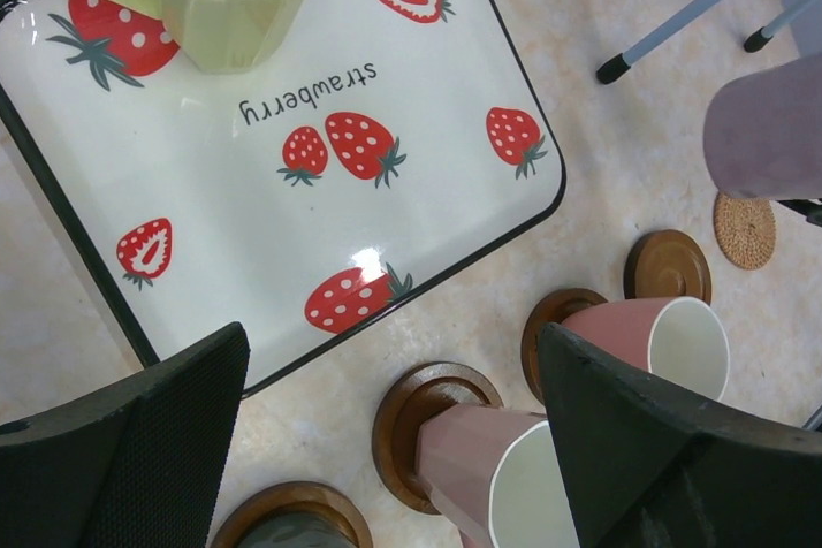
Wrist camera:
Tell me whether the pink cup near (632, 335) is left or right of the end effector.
right
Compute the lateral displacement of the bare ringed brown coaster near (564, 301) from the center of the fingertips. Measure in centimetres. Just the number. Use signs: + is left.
-14.6
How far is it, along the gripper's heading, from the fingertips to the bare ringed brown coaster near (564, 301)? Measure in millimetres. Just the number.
172
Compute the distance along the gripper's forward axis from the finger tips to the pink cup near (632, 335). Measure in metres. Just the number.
0.100
